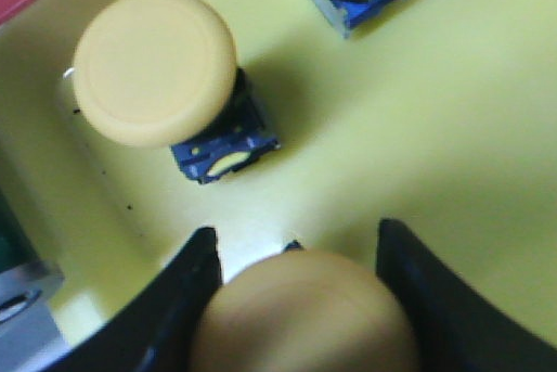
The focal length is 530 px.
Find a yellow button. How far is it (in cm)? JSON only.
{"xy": [154, 59], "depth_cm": 12.2}
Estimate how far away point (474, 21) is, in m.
0.19
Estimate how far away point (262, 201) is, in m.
0.19
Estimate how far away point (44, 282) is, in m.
0.13
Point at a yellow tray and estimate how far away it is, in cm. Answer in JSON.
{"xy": [477, 116], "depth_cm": 18.5}
